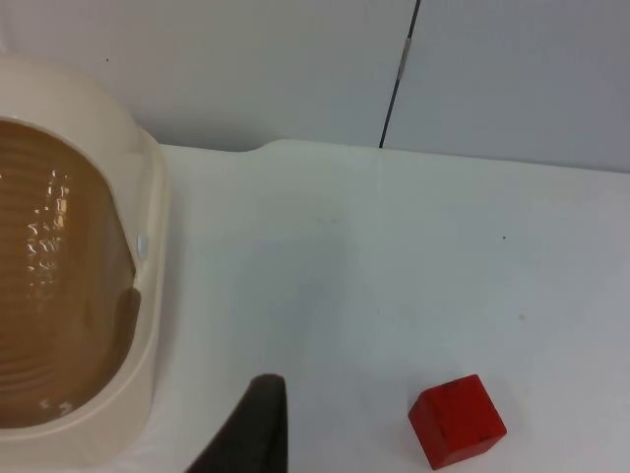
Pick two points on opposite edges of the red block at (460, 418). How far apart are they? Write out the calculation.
Actual size ≈ 6.8 cm
Edge pixels: (418, 438), (493, 403)
Size in the image = √((493 - 418)² + (438 - 403)²) = 83 px
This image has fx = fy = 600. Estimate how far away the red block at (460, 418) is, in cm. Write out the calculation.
Distance = focal length · actual size / size in the image = 600 · 6.8 / 83 = 49.2 cm
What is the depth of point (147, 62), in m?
0.608
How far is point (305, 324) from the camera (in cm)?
55.0
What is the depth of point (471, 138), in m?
0.677
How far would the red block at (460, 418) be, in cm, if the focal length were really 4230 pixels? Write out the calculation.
Distance = focal length · actual size / size in the image = 4230 · 6.8 / 83 = 346.6 cm
